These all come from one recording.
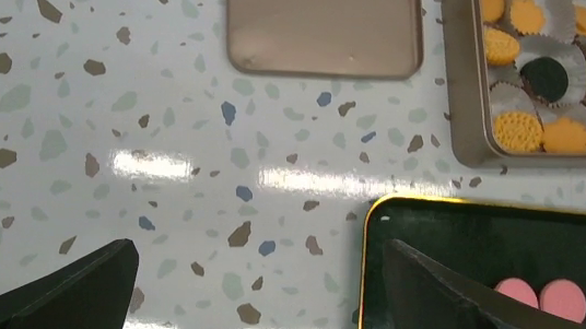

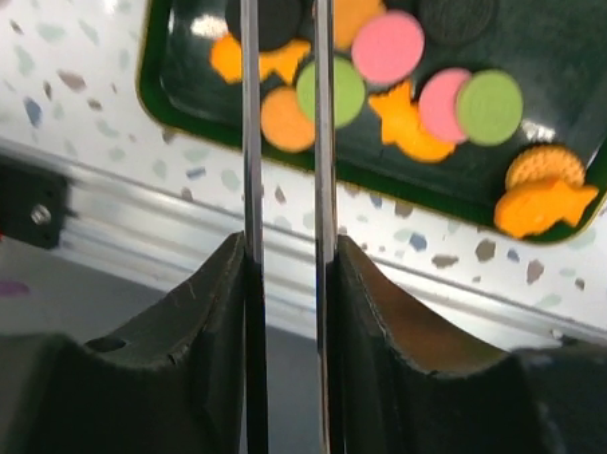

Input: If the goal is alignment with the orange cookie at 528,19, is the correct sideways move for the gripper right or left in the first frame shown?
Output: Right.
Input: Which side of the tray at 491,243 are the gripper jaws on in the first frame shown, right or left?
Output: Left.
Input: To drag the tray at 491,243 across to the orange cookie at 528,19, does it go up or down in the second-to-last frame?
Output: Up.
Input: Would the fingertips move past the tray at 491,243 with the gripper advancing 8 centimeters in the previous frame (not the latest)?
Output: No.
